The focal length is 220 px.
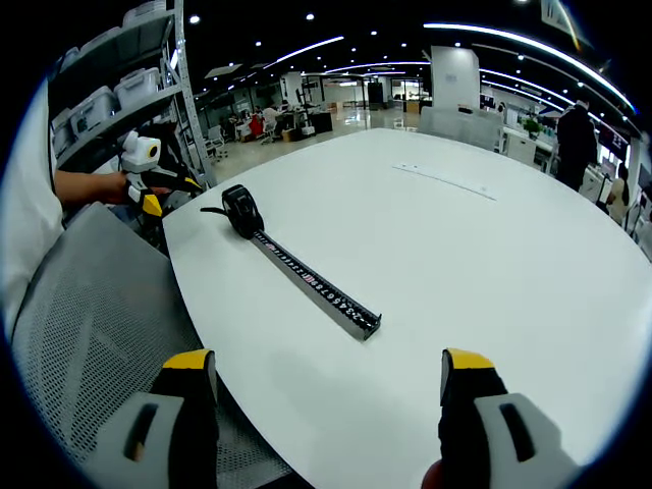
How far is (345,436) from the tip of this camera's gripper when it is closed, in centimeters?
9.3

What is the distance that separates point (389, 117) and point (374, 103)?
1.09 m

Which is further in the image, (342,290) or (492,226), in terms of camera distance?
(492,226)

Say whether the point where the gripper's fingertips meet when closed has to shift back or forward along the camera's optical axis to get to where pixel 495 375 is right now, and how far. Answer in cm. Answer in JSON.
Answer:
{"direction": "back", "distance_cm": 5.9}

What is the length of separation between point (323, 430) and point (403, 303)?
158 millimetres

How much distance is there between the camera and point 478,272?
0.795 ft

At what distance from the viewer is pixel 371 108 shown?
5.27 metres

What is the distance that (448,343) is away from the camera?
0.596 ft

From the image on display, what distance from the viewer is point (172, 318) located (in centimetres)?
23.6

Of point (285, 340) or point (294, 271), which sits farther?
point (294, 271)

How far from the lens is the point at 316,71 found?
4751 millimetres

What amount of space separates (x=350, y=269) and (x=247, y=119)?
6.13 m

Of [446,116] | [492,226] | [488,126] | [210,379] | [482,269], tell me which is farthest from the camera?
[446,116]

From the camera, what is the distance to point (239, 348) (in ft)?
0.67

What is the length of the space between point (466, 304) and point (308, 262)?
21.3 centimetres

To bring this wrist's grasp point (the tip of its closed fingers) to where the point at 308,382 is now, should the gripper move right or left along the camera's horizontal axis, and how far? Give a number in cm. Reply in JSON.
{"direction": "left", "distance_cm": 2.5}

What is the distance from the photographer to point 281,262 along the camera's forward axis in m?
0.29

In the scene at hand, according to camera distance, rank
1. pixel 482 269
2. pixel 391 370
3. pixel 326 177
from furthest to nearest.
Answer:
1. pixel 326 177
2. pixel 482 269
3. pixel 391 370

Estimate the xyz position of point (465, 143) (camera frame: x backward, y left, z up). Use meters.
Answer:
(-0.835, -0.680, 0.550)

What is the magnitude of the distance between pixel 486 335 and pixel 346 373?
15.6 centimetres

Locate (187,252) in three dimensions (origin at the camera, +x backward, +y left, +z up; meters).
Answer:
(-0.358, 0.280, -0.001)

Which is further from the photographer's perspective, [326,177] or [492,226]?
[326,177]

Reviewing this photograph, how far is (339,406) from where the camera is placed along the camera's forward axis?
15.3cm

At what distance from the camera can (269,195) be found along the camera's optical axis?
1.607 ft

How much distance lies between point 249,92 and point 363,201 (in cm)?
672.1

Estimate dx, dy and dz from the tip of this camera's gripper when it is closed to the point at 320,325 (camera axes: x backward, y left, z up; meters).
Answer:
(-0.096, 0.015, -0.017)

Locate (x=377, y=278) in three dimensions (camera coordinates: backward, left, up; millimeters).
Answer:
(-261, -58, -33)
